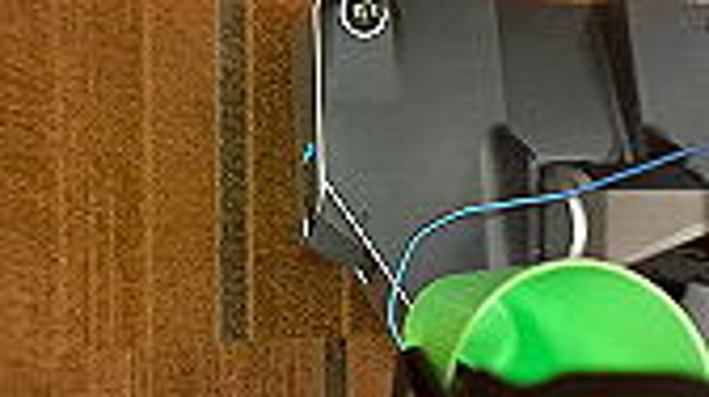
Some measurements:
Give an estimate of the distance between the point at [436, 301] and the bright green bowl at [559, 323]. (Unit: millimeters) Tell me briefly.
Around 56 millimetres.

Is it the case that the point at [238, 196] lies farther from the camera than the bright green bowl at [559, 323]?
Yep

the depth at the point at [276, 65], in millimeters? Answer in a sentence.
It's about 676 millimetres away.

